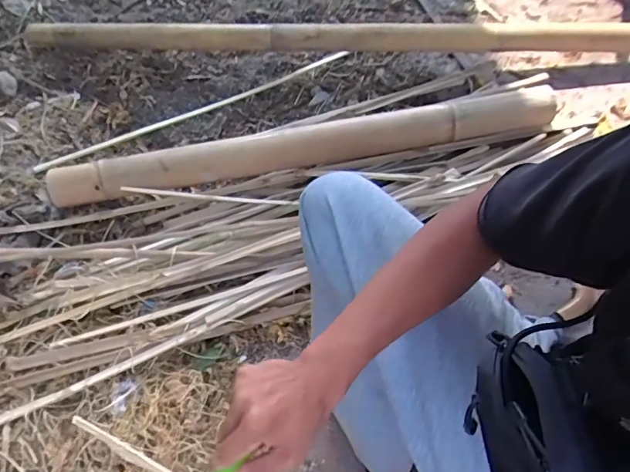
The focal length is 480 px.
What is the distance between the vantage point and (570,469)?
1.057ft

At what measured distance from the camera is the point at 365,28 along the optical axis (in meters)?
1.178

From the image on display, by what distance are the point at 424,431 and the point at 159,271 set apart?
0.582 metres

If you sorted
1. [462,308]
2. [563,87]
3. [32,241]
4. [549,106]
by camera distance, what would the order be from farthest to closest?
[563,87]
[549,106]
[32,241]
[462,308]

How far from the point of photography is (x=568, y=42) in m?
1.245

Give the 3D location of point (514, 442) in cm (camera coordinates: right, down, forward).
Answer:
(14.1, 14.6, 34.0)

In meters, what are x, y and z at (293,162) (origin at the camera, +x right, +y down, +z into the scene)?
(-0.045, -0.155, 1.012)

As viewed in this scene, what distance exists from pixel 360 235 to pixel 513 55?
91.8 cm

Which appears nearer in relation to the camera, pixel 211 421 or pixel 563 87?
pixel 211 421

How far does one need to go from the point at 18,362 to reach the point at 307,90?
2.843ft

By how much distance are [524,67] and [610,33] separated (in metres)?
0.238

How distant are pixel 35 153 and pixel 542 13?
54.24 inches

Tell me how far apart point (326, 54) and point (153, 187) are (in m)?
0.588

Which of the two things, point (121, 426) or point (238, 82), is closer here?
point (121, 426)

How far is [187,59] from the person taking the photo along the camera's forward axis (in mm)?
1264

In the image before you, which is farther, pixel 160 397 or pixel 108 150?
pixel 108 150

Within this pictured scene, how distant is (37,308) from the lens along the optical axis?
875 millimetres

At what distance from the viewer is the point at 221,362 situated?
85.2cm

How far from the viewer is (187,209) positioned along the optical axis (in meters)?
1.027

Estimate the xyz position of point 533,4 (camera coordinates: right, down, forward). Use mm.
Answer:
(642, -680, 1412)

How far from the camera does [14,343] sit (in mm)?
843

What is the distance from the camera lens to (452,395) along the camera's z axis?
48.0 centimetres

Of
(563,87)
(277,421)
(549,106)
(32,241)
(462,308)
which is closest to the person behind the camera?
(277,421)
